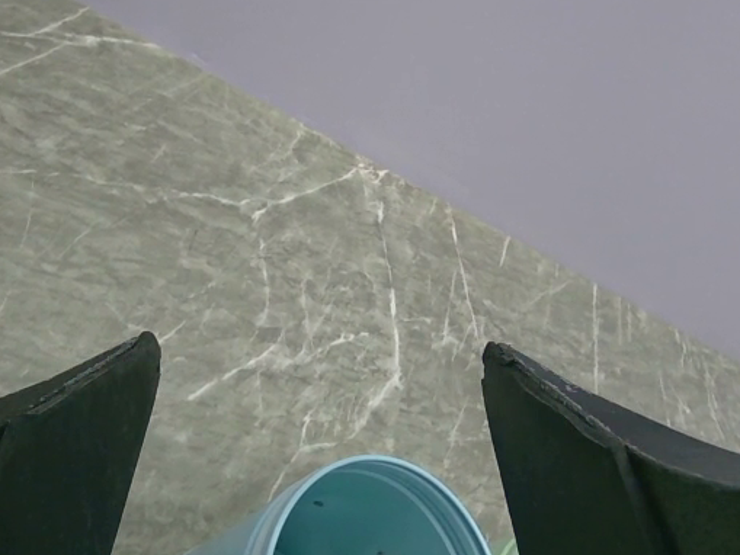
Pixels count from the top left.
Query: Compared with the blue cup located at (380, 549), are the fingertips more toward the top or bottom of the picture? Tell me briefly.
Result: The fingertips are nearer the top of the picture than the blue cup located at (380, 549).
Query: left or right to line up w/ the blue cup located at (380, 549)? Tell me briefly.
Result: In this image, the blue cup located at (380, 549) sits on the gripper's right.
